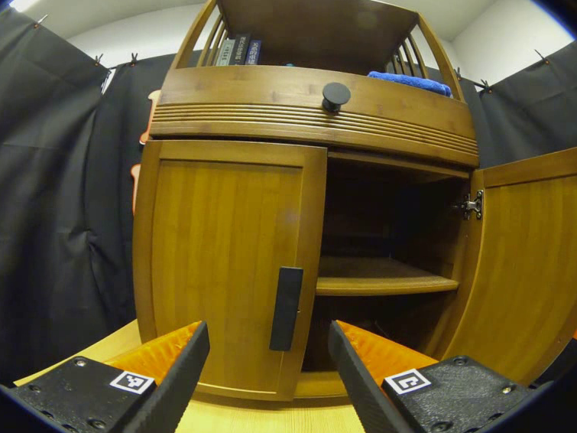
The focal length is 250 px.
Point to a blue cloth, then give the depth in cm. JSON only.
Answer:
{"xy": [406, 80], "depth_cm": 33.7}

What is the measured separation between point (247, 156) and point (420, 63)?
1.761 feet

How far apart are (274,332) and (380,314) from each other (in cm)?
52.1

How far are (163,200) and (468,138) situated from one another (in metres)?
0.499

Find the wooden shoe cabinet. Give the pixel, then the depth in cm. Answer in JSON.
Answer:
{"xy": [311, 118], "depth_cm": 31.3}

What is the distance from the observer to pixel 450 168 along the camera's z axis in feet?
1.067

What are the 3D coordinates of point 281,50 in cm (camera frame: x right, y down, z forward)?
(-1.1, -63.3, 64.9)

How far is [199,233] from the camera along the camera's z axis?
30.9cm

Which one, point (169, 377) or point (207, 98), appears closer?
point (169, 377)

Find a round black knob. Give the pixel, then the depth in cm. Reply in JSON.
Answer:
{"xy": [335, 96], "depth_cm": 27.8}

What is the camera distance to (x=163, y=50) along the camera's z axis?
2.728ft

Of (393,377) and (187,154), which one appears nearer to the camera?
(393,377)

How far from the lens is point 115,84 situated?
2.672 feet

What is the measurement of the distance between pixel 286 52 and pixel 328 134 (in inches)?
24.18

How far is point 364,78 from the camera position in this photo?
315 mm

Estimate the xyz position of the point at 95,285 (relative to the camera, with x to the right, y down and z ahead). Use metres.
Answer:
(-0.825, 0.355, 0.773)

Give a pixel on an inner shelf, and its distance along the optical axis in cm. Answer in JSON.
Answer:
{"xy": [380, 279], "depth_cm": 38.4}

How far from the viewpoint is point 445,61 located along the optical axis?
336 millimetres

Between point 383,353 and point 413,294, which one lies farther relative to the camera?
point 413,294

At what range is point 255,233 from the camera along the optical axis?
0.312 m

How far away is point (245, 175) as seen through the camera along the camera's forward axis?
31.0 centimetres
